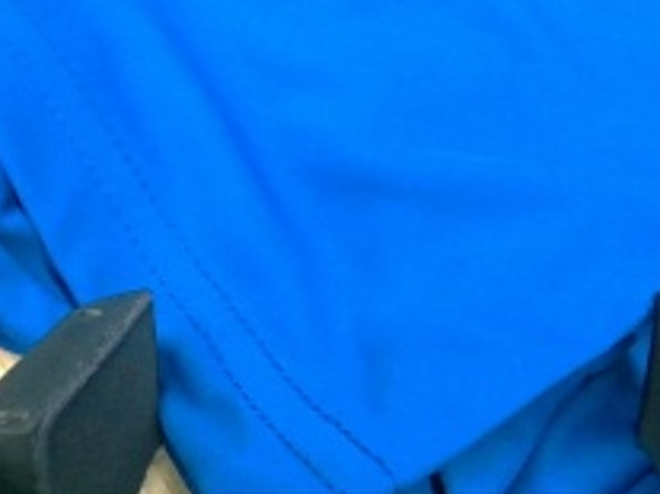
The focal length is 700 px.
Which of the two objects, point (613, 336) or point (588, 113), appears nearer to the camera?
point (613, 336)

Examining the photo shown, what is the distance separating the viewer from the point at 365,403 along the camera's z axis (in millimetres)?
87

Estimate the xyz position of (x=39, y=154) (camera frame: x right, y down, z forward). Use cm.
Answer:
(-4.5, -1.4, 10.8)

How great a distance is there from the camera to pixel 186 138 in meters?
0.114

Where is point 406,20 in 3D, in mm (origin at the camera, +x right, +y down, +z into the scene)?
(14, -42, 133)

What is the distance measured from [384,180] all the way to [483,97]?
1.09 inches

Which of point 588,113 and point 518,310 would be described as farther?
point 588,113

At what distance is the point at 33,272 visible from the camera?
0.094 meters

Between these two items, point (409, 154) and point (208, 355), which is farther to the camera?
point (409, 154)

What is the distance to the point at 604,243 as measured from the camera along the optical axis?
0.101 meters

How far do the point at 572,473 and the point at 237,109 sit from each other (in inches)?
3.23

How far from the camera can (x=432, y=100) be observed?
0.120m

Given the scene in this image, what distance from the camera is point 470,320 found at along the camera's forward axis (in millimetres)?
95

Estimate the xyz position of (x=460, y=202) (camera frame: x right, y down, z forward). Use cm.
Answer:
(2.0, -0.7, 10.5)

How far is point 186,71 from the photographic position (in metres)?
0.131

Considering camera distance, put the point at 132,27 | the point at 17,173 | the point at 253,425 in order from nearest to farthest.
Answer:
the point at 253,425, the point at 17,173, the point at 132,27

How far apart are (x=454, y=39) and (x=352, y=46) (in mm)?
19

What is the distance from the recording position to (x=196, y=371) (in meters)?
0.088

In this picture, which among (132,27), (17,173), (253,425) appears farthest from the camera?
(132,27)

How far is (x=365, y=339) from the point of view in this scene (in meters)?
0.093

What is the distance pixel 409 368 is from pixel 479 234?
24mm

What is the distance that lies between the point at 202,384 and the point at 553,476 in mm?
46
